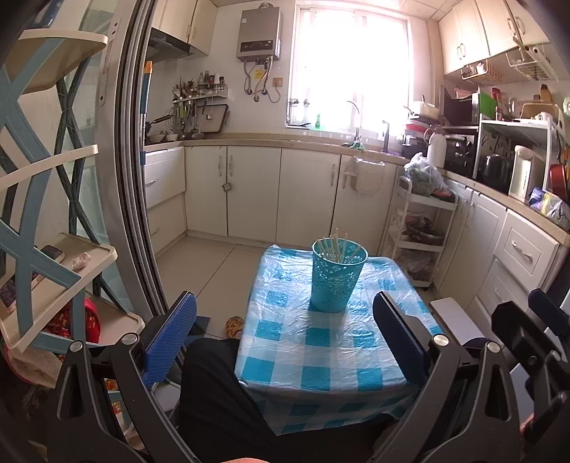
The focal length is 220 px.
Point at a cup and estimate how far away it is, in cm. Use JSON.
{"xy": [338, 276], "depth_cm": 46.4}
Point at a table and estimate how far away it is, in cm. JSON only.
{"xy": [321, 356], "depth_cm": 39.4}
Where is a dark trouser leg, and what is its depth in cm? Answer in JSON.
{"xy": [221, 399], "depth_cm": 27.2}
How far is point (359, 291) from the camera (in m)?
0.598
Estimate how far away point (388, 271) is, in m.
0.692
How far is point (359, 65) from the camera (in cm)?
142.1
